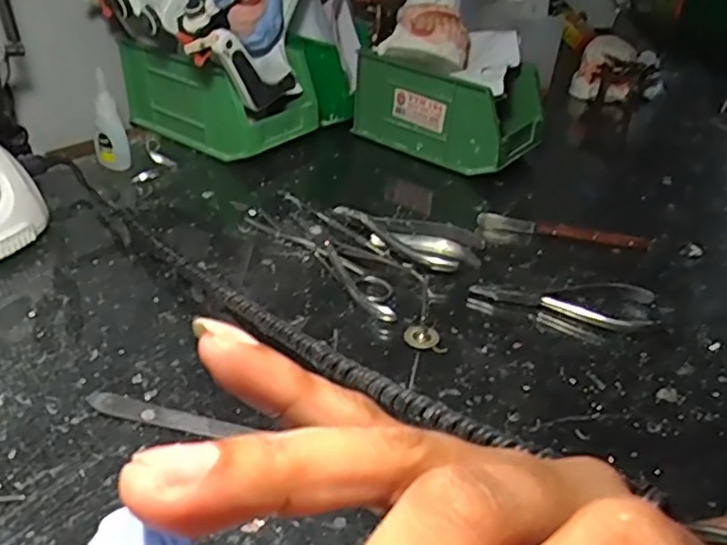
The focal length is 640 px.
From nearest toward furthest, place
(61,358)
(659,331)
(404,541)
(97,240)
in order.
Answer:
1. (404,541)
2. (61,358)
3. (659,331)
4. (97,240)

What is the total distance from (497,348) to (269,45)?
1.170 feet

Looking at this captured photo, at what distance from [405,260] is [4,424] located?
268mm

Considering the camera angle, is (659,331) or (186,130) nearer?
(659,331)

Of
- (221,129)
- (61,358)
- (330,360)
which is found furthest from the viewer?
(221,129)

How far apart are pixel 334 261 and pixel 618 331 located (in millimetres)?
198

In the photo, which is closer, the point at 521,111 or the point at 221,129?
the point at 221,129

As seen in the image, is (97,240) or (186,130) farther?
(186,130)

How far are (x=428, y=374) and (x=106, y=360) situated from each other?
7.45 inches

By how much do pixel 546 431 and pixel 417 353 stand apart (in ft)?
0.29

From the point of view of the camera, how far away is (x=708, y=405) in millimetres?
371

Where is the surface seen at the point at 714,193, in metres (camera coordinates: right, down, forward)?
(0.342, -0.077, 0.621)

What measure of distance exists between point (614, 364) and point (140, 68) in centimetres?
50.1

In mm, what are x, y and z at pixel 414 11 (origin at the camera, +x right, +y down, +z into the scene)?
(48, -245, 600)

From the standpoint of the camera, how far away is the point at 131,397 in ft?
1.14

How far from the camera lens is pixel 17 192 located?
44.0 cm

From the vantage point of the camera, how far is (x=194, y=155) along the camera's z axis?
60.7 centimetres

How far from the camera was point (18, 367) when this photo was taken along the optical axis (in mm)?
362

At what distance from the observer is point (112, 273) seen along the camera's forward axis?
441 mm

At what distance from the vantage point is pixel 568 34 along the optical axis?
104.5 cm

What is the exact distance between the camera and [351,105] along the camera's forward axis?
2.138 feet

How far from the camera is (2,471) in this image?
0.30m

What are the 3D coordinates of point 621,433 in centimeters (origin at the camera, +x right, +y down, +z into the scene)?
(14.1, 8.8, 34.9)
